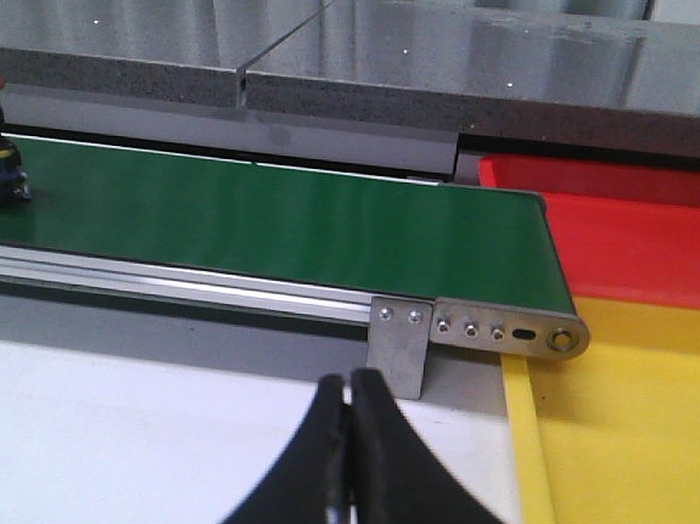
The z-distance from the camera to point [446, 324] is 31.3 centimetres.
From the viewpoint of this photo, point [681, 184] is 57.2 centimetres away.
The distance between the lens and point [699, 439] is 32.8 centimetres.
